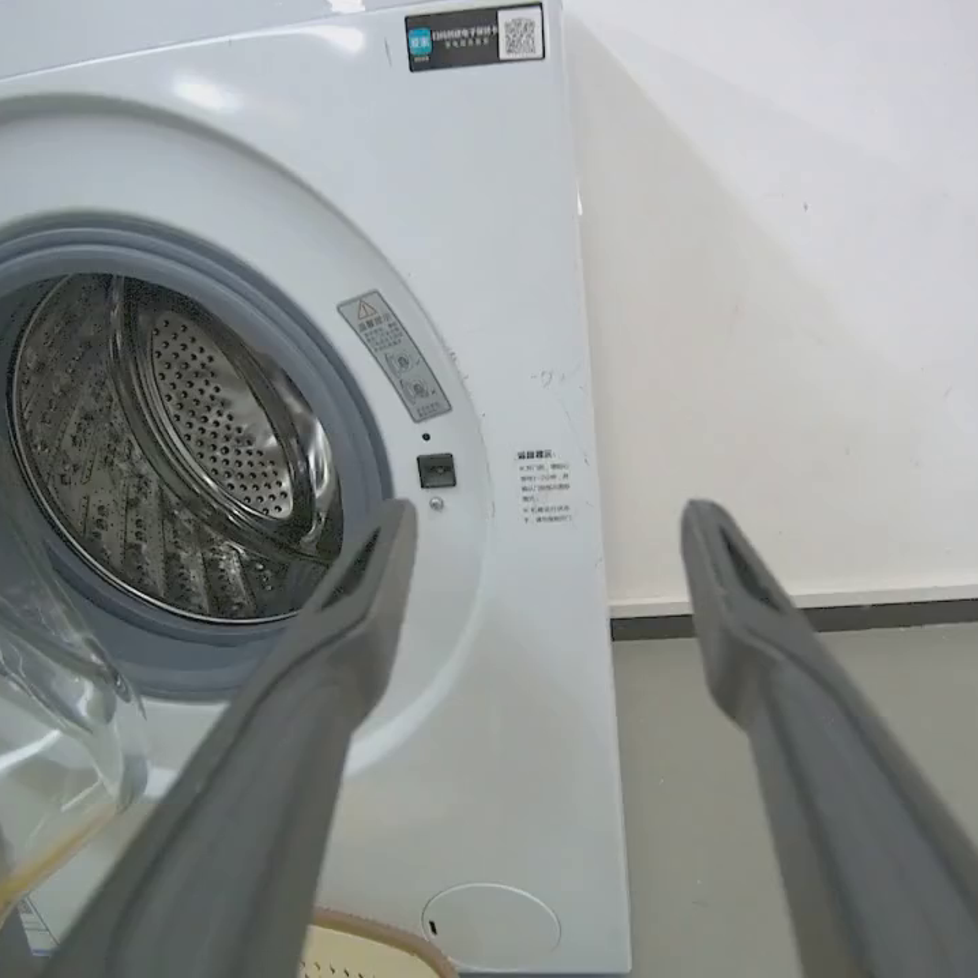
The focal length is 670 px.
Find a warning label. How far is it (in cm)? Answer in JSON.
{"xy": [395, 356], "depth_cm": 39.7}
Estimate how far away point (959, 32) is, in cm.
70.9
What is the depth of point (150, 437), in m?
0.76
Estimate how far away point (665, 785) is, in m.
0.78
